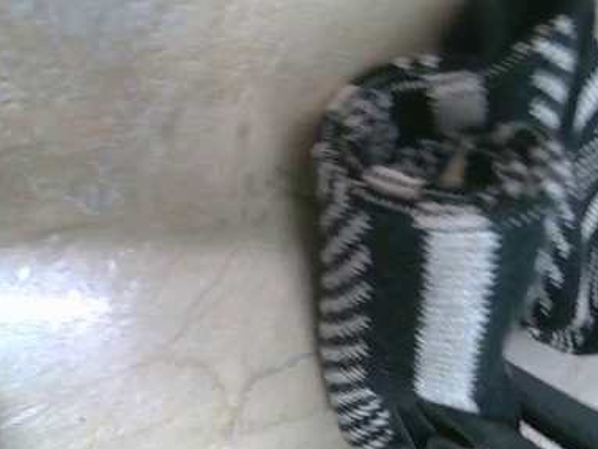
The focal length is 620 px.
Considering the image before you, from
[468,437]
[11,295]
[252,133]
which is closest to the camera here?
[11,295]

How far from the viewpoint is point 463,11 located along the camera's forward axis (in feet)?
0.448

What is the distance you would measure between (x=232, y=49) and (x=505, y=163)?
0.156 ft

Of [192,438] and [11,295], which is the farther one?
[192,438]

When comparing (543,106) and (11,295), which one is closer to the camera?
(11,295)

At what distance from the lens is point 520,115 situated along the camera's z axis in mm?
118

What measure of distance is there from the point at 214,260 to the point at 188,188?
0.017m

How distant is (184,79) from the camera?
0.095 metres

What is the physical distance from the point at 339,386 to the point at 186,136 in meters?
0.072

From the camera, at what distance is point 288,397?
14.7cm

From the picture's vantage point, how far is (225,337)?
0.405 ft

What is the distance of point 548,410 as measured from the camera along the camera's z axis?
133mm

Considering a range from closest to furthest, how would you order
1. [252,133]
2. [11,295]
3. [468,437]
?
[11,295], [252,133], [468,437]

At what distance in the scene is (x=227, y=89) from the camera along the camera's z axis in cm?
10.2

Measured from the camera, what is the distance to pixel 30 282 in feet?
0.289

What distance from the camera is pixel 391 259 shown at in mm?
105

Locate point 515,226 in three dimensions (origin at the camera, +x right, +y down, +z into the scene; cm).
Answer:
(3.2, 0.0, 9.5)

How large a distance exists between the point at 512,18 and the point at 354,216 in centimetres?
5.5

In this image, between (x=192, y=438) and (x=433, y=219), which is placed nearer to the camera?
(x=433, y=219)

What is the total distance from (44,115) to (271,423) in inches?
3.72

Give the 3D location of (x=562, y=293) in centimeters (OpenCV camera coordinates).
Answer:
(6.3, 1.7, 15.3)

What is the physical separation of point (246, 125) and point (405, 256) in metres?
0.035

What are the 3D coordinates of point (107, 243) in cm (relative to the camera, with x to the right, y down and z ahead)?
(-3.0, 0.3, 9.5)
